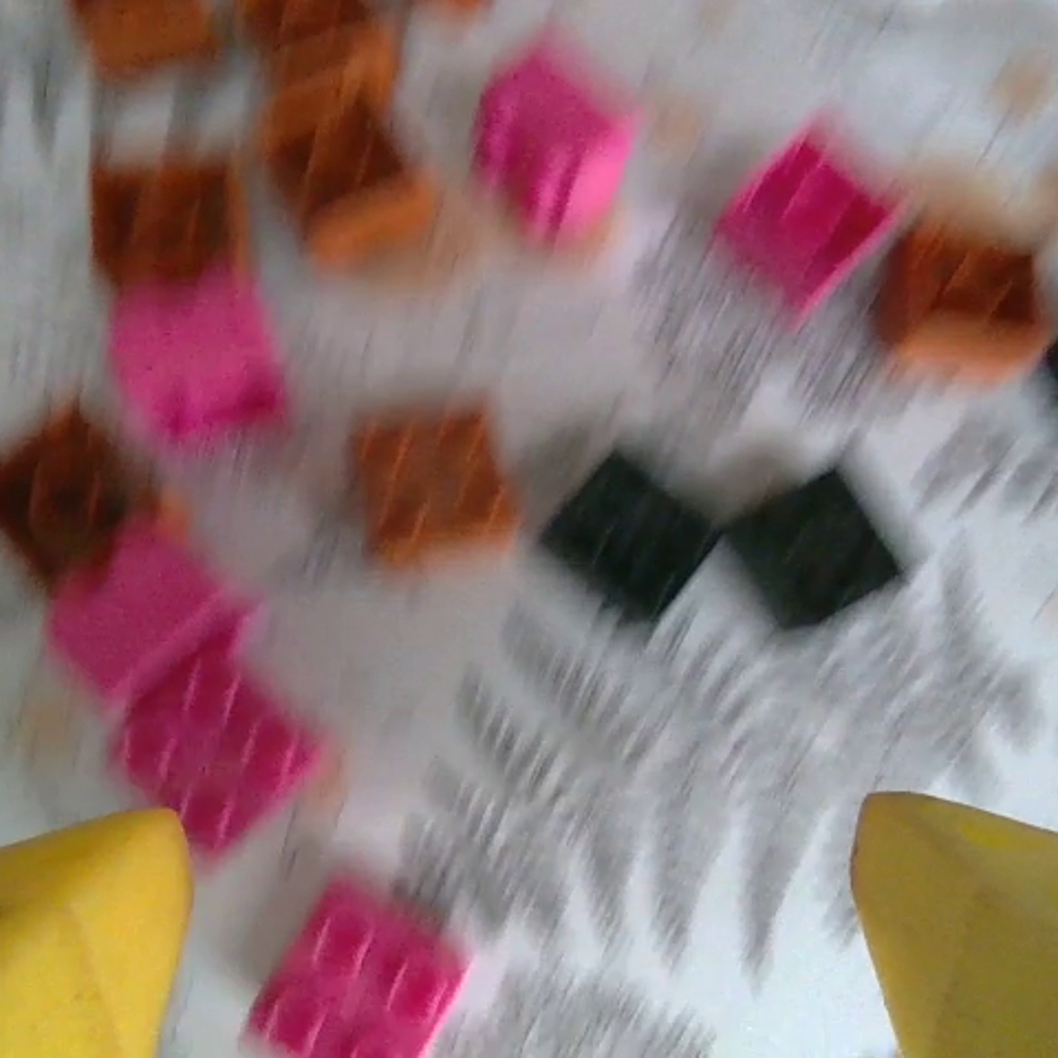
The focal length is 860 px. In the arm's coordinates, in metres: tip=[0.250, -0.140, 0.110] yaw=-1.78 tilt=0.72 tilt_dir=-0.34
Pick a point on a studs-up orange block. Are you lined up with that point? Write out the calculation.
Studs-up orange block: pixel (435, 486)
Going straight down, the gripper lands at: (466, 802)
Offset right in the picture: about -0.008 m
Offset up in the picture: about 0.065 m
Picture right, in the arm's axes = (cos(yaw), sin(yaw)) = (cos(-1.78), sin(-1.78)) = (-0.208, -0.978)
Picture up, in the arm's axes = (-sin(yaw), cos(yaw)) = (0.978, -0.208)
Move = offset right * picture right + offset up * picture up = -0.008 * (-0.208, -0.978) + 0.065 * (0.978, -0.208) = (0.065, -0.006) m
Target = tip + move = (0.250, -0.140) + (0.065, -0.006) = (0.315, -0.146) m
Distance to move = sqrt(0.065^2 + (-0.006)^2) = 0.065 m
Lined up (within 0.02 m)? 0.065 >= 0.02, so no
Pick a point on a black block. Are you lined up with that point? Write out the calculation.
Black block: pixel (624, 534)
Going straight down, the gripper lands at: (466, 802)
Offset right in the picture: about 0.032 m
Offset up in the picture: about 0.055 m
Picture right, in the arm's axes = (cos(yaw), sin(yaw)) = (cos(-1.78), sin(-1.78)) = (-0.208, -0.978)
Picture up, in the arm's axes = (-sin(yaw), cos(yaw)) = (0.978, -0.208)
Move = offset right * picture right + offset up * picture up = 0.032 * (-0.208, -0.978) + 0.055 * (0.978, -0.208) = (0.047, -0.043) m
Target = tip + move = (0.250, -0.140) + (0.047, -0.043) = (0.297, -0.183) m
Distance to move = sqrt(0.047^2 + (-0.043)^2) = 0.064 m
Lined up (within 0.02 m)? 0.064 >= 0.02, so no
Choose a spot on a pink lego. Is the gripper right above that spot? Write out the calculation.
Pink lego: pixel (552, 137)
Going straight down, the gripper lands at: (466, 802)
Offset right in the picture: about 0.017 m
Offset up in the picture: about 0.142 m
Picture right, in the arm's axes = (cos(yaw), sin(yaw)) = (cos(-1.78), sin(-1.78)) = (-0.208, -0.978)
Picture up, in the arm's axes = (-sin(yaw), cos(yaw)) = (0.978, -0.208)
Move = offset right * picture right + offset up * picture up = 0.017 * (-0.208, -0.978) + 0.142 * (0.978, -0.208) = (0.135, -0.046) m
Target = tip + move = (0.250, -0.140) + (0.135, -0.046) = (0.385, -0.186) m
Distance to move = sqrt(0.135^2 + (-0.046)^2) = 0.143 m
Lined up (within 0.02 m)? 0.143 >= 0.02, so no
